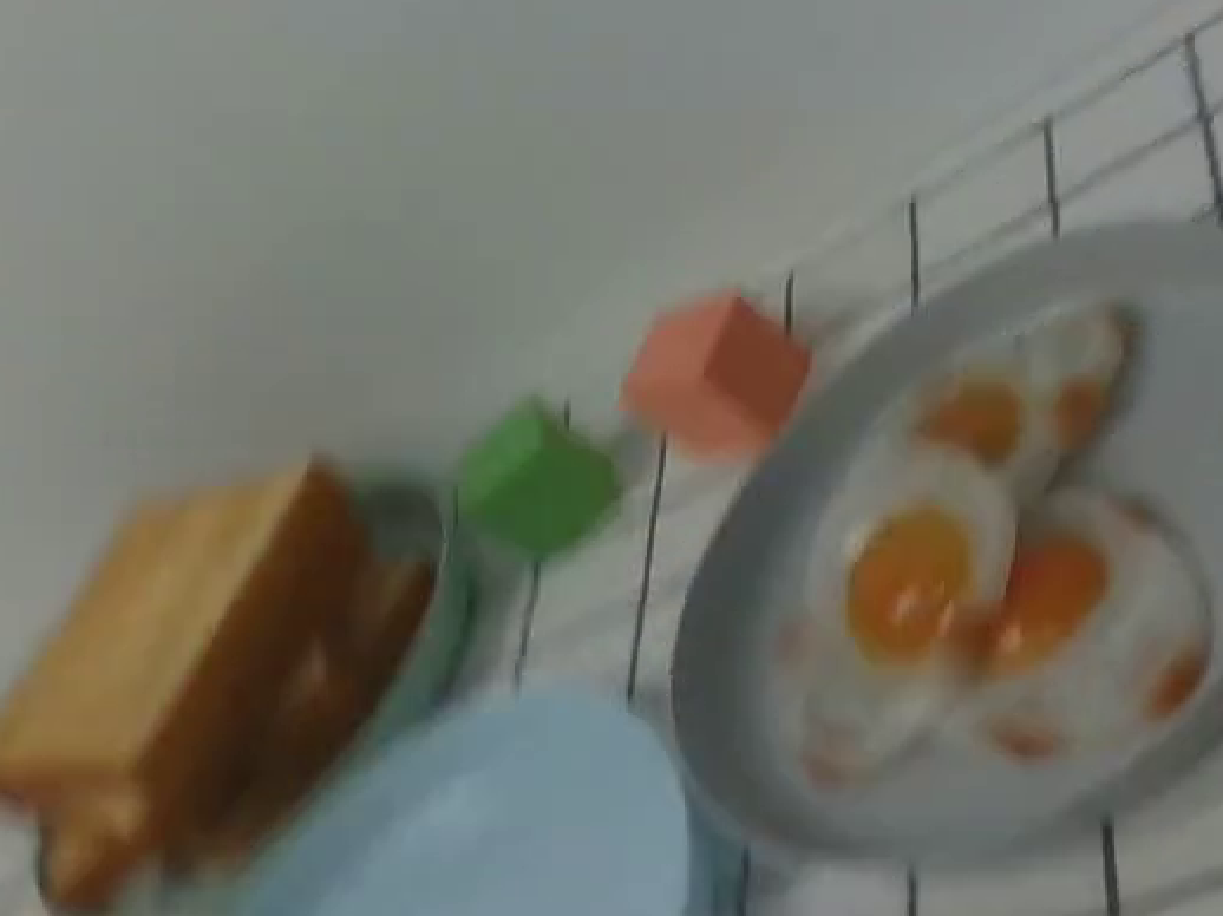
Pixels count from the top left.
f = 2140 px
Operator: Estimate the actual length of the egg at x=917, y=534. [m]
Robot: My estimate is 0.083 m.
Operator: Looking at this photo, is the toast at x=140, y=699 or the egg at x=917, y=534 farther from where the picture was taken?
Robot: Farther: the toast
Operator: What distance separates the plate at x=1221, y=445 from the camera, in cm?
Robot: Estimated at 48.3 cm.
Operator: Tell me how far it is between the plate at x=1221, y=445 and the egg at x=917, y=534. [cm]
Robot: About 7.3 cm apart.
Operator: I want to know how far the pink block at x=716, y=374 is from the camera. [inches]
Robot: Maybe 23.9 in.
